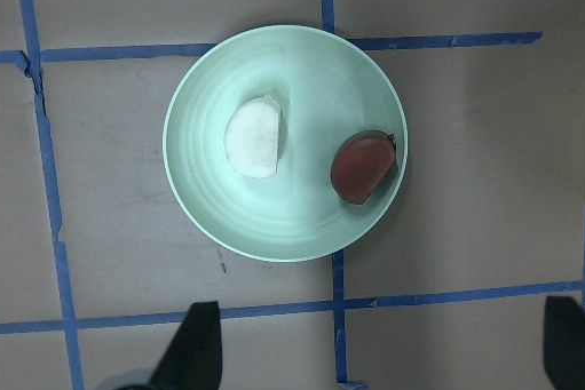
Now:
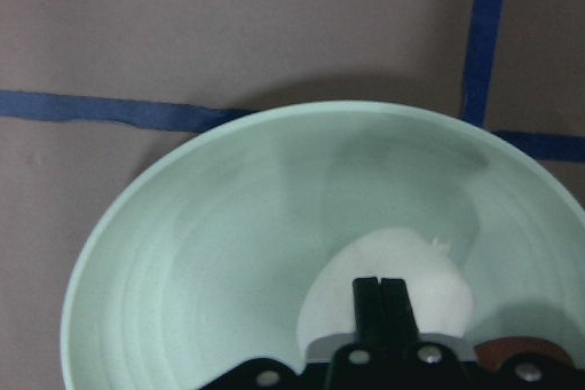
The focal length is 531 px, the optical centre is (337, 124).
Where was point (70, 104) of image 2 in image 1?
[158, 48]
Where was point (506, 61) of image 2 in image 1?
[340, 8]
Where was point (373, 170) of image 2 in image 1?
[291, 62]
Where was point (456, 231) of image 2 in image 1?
[331, 86]
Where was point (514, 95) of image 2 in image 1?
[346, 23]
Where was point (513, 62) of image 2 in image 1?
[343, 9]
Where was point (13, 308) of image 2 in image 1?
[135, 150]
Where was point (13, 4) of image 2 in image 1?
[132, 7]
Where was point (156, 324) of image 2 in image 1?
[203, 147]
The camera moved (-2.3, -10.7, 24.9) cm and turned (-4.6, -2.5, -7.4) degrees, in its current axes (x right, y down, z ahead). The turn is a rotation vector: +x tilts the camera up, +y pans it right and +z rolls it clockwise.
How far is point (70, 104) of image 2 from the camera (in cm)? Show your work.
Match in image 1: (158, 48)
Lens distortion: small
Corrected for the turn = (158, 48) rotated by (4.6, 2.5, 7.4) degrees = (195, -16)
Shift in x = 195 - 70 = 125 px
Pixels from centre = 195 - 337 = -142 px
Depth = (focal length * move right - pixels from centre * move ahead) / shift = (531 * (-2.3) - (-142) * 24.9) / 125 = (-1221.3 - (-3535.8)) / 125 = 2314.5 / 125 = 18.5 cm
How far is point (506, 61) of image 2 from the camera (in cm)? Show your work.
Match in image 1: (340, 8)
Lens distortion: small
Corrected for the turn = (340, 8) rotated by (4.6, 2.5, 7.4) degrees = (382, -35)
Shift in x = 382 - 506 = -124 px
Pixels from centre = 382 - 337 = 45 px
Depth = (focal length * move right - pixels from centre * move ahead) / shift = (531 * (-2.3) - 45 * 24.9) / (-124) = (-1221.3 - 1120.5) / (-124) = -2341.8 / (-124) = 18.9 cm
